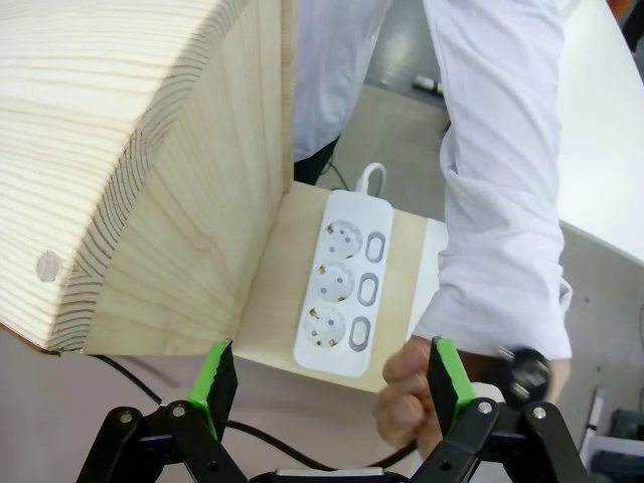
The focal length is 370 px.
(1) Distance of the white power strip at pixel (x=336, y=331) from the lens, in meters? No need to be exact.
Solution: Estimated at 0.32 m.
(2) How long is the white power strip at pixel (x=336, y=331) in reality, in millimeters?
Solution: 175 mm or so.
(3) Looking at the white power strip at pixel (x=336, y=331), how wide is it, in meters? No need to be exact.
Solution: Something like 0.07 m.
